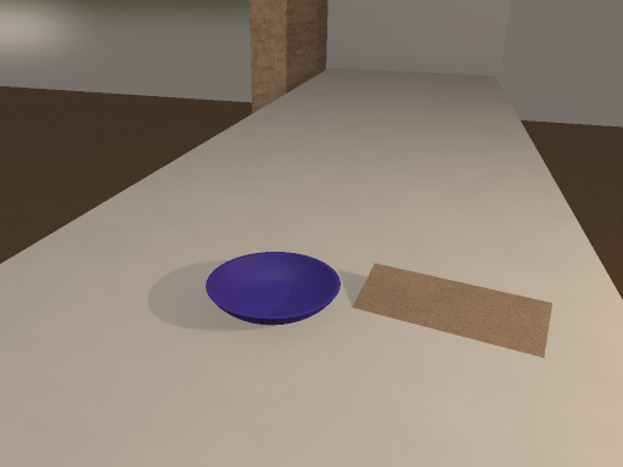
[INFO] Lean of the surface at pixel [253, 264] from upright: 41 deg
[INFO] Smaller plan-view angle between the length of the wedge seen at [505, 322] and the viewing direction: 65 deg
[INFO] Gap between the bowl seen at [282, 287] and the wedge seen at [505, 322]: 2.0 centimetres
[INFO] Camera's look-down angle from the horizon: 24 deg
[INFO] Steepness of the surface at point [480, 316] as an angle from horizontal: 17 deg
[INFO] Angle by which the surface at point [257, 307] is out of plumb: 90 deg
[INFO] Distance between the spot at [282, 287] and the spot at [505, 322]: 16.9 centimetres
